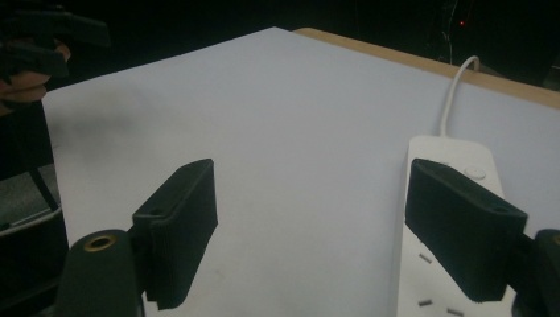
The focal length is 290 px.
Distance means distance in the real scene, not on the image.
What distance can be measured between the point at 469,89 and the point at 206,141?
1.176ft

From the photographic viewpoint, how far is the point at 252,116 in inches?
14.96

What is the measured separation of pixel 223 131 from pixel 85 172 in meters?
0.158

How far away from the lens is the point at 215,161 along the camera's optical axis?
31.2 cm

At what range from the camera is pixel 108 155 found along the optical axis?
33.5cm

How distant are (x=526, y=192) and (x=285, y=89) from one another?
1.013 ft

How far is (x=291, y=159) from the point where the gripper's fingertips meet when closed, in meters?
0.194

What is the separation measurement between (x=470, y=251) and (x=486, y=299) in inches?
0.48

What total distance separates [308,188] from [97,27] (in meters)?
0.297

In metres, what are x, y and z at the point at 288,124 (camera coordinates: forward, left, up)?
(0.359, -0.011, 0.042)

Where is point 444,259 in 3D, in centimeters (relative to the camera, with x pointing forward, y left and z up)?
(8.1, -4.7, -2.9)

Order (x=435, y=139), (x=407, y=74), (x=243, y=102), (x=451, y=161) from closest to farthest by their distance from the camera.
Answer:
1. (x=451, y=161)
2. (x=435, y=139)
3. (x=243, y=102)
4. (x=407, y=74)

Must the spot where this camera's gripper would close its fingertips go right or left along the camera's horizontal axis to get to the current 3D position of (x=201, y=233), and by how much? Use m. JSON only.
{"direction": "left", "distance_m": 0.031}

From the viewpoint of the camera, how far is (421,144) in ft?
0.849

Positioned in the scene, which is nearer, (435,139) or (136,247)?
(136,247)

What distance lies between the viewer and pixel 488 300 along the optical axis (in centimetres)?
7.1

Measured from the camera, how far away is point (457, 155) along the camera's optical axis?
244 mm

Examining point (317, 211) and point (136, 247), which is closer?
point (136, 247)

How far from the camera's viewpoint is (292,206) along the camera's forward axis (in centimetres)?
25.4

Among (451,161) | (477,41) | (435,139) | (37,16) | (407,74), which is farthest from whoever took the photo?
(477,41)

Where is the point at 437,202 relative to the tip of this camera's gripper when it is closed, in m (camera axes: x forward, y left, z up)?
(-0.030, -0.037, -0.006)

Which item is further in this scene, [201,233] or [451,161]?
[451,161]

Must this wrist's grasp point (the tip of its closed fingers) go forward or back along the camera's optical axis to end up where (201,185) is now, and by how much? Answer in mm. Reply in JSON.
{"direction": "back", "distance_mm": 29}

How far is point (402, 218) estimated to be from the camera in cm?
20.4

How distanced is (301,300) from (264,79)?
1.169 ft

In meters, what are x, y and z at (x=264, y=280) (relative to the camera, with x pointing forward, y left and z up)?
(0.203, 0.010, -0.087)

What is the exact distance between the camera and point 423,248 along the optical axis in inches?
7.00
